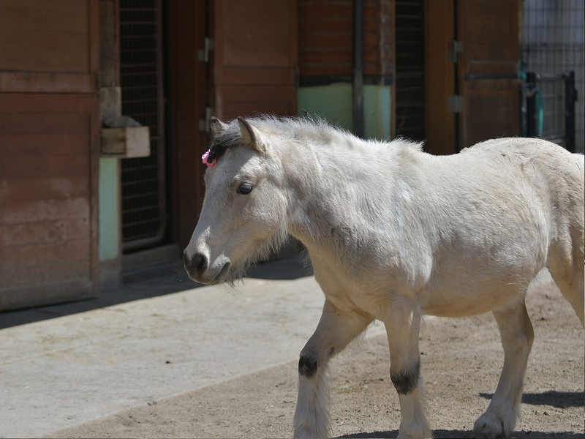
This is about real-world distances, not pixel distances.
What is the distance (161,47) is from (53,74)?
3511 mm

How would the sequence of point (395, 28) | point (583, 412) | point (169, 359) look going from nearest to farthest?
point (583, 412)
point (169, 359)
point (395, 28)

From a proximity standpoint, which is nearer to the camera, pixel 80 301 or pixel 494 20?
pixel 80 301

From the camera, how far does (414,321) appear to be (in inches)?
259

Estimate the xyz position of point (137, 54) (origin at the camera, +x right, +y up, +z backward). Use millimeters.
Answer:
(-1531, 1632, -15633)

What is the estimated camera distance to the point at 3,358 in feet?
33.1

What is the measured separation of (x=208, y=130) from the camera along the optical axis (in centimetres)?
1505

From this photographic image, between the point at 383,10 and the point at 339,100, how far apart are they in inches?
42.3

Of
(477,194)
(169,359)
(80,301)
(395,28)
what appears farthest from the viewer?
(395,28)

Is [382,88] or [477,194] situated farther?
[382,88]

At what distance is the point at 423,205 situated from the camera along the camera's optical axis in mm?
6824

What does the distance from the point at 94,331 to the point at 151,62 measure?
16.2ft

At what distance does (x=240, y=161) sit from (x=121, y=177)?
922cm

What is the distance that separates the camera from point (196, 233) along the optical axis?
605 centimetres

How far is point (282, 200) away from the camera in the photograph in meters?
6.29

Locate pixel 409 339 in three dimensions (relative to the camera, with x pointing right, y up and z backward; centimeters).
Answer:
(49, -50, -661)

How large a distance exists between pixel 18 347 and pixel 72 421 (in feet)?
8.46

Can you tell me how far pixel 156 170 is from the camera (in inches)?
635

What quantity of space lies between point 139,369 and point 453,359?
2.16m

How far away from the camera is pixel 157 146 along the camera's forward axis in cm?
1603

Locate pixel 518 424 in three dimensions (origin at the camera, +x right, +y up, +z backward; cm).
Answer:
(117, -106, -819)

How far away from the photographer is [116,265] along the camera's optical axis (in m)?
14.0

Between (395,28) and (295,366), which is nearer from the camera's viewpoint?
(295,366)
